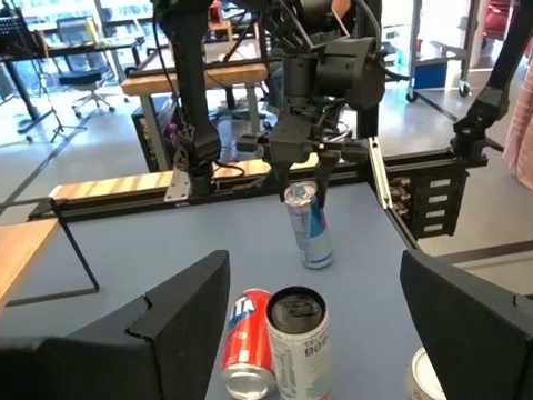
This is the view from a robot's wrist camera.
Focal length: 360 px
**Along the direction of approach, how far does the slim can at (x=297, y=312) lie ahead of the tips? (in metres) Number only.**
0.164

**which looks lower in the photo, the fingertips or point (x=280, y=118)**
the fingertips

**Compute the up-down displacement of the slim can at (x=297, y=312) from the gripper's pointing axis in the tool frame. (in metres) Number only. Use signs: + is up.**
-0.141

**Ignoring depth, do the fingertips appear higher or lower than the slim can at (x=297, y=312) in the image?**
higher

